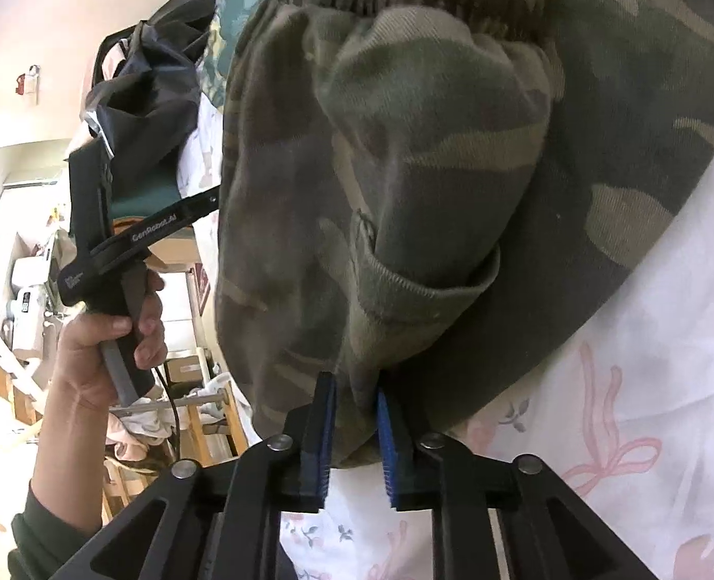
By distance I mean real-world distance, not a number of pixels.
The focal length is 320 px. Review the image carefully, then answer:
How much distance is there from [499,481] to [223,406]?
1.675 meters

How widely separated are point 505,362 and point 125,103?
2.171 ft

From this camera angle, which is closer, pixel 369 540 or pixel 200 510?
pixel 200 510

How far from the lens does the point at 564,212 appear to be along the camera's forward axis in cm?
7.9

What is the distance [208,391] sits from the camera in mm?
1436

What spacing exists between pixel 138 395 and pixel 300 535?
0.617 ft

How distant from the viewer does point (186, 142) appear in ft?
1.452

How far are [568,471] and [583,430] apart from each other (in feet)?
0.062

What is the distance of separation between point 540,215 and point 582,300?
3.0 centimetres

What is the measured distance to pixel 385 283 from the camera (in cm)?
8.1

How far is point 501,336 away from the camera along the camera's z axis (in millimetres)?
99

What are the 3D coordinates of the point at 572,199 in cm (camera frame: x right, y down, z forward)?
(6.4, -2.8, 7.7)

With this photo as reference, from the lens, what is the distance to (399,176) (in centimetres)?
6.8

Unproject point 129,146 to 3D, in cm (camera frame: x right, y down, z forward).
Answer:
(-33.5, -21.7, 34.8)

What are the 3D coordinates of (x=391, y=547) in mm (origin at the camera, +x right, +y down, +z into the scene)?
(21, 155, 145)

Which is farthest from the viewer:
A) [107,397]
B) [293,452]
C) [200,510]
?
[107,397]

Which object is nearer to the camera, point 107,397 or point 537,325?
point 537,325

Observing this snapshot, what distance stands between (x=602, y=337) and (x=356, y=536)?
20.1 centimetres

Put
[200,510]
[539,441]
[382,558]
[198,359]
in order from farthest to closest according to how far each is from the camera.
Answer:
[198,359] → [382,558] → [539,441] → [200,510]

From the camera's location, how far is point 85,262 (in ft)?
0.530

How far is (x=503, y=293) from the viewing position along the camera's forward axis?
0.096 metres

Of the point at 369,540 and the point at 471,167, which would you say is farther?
the point at 369,540

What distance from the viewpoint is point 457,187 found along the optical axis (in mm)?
66
